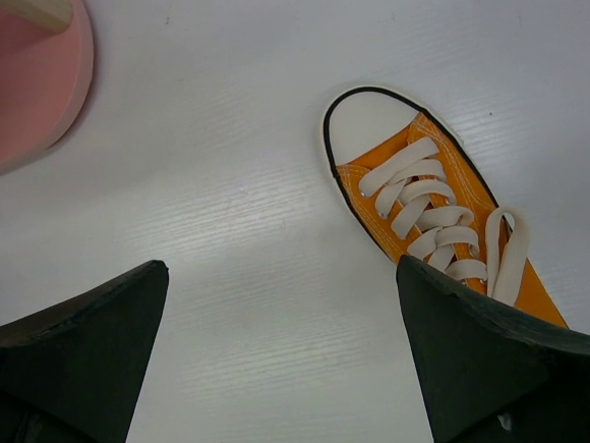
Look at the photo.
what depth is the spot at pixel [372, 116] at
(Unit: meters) 0.255 m
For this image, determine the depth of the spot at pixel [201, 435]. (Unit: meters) 0.342 m
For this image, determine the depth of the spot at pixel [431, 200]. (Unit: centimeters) 24.1 cm
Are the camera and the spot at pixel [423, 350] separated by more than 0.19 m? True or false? False
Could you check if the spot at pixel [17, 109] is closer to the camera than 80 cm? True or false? True
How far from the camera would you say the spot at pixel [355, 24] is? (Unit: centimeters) 29.5 cm
